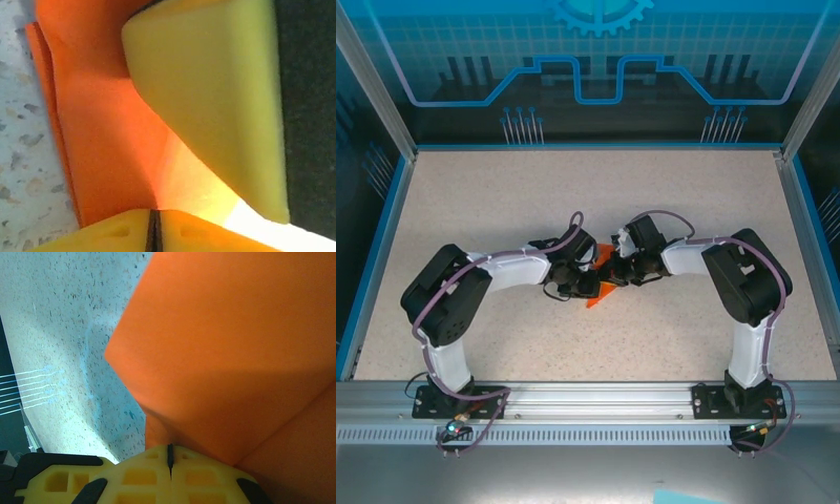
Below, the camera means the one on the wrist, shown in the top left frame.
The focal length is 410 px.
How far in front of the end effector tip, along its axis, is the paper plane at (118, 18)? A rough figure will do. Approximately 1 centimeter
